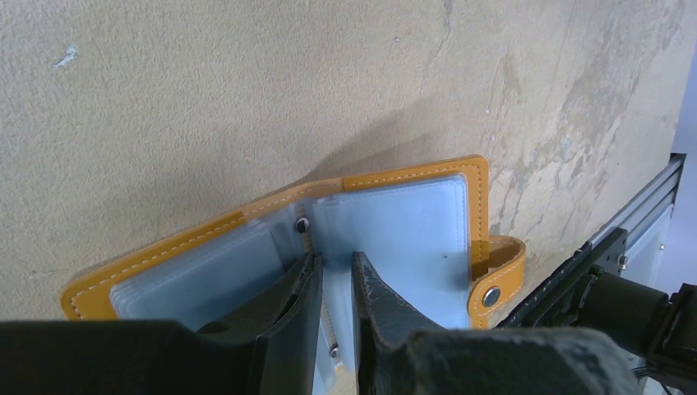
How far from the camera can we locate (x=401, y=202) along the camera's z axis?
0.14 m

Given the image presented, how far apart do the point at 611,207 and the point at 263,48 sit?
41.3 centimetres

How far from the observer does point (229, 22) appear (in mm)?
112

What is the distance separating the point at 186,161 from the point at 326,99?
0.188 ft

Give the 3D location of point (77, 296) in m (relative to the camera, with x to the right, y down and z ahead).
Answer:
(-0.082, 0.028, 0.104)

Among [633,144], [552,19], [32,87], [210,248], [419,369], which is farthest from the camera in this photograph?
[633,144]

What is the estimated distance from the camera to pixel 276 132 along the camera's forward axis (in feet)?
0.43

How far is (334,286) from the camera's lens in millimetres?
152

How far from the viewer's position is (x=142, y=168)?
0.11 meters

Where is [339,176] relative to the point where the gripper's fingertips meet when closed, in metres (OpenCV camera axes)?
(0.002, -0.036, 0.006)

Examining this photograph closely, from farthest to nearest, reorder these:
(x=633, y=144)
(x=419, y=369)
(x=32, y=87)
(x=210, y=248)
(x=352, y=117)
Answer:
(x=633, y=144) → (x=352, y=117) → (x=210, y=248) → (x=32, y=87) → (x=419, y=369)

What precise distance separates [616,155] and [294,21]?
0.36 meters

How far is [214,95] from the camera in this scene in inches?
4.54

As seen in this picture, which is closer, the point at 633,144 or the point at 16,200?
the point at 16,200

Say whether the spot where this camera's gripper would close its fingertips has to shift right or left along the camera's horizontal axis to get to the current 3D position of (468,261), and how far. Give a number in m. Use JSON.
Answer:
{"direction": "right", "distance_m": 0.056}

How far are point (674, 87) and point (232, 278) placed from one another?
0.53 meters

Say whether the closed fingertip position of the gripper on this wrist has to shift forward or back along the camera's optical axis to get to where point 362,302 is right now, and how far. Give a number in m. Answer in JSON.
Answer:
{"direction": "back", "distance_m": 0.059}

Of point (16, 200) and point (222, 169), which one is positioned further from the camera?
point (222, 169)

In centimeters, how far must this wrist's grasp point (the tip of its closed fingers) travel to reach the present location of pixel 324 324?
3.5

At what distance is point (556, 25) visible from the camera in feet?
0.74

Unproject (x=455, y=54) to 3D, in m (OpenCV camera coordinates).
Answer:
(0.052, -0.074, 0.177)

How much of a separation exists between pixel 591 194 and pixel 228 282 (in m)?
0.35

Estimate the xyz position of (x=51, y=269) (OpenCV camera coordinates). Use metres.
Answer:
(-0.087, 0.020, 0.101)

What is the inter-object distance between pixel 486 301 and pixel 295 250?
0.08 m

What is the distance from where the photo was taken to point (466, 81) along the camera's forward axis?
0.615 ft

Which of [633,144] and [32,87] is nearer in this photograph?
[32,87]

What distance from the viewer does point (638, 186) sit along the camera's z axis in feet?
1.38
